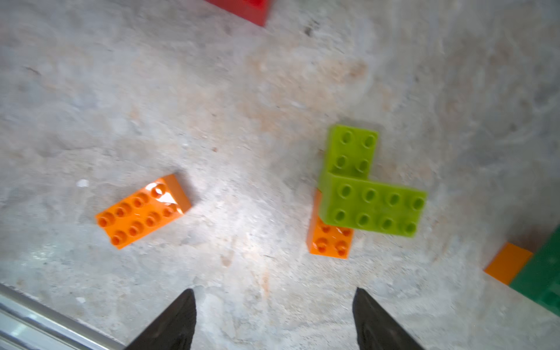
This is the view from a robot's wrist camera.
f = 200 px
Q: To swap the orange brick seen at (504, 264) and the green brick seen at (360, 204), which way should someone at the camera slide the orange brick seen at (504, 264), left or right?
A: left
Q: Is the orange brick seen at (504, 264)'s pixel x-coordinate greater than half the image width?
A: yes
Q: If the green brick seen at (360, 204) were nudged slightly rightward in the image, would it get farther sideways from the block seen at (160, 203)?
A: yes
